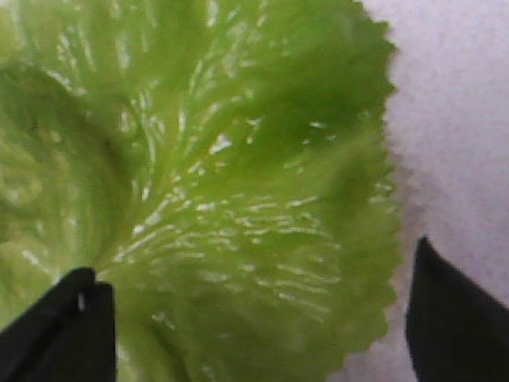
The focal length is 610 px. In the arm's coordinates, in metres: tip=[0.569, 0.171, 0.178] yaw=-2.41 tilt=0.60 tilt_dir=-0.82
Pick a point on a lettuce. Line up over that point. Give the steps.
Lettuce: pixel (163, 125)
Where the gripper would land: (262, 306)
Gap right in the picture: about -0.024 m
Gap up in the picture: about 0.044 m
Picture right, in the arm's axes = (cos(yaw), sin(yaw)) = (cos(-2.41), sin(-2.41)) = (-0.744, -0.668)
Picture up, in the arm's axes = (-sin(yaw), cos(yaw)) = (0.668, -0.744)
Move = gap right * picture right + gap up * picture up = -0.024 * (-0.744, -0.668) + 0.044 * (0.668, -0.744) = (0.047, -0.017) m
Goal = tip + move = (0.569, 0.171) + (0.047, -0.017) = (0.616, 0.154) m
Distance to move = sqrt(0.047^2 + (-0.017)^2) = 0.050 m
Lined up to begin with (within 0.02 m)? 0.050 >= 0.02, so no
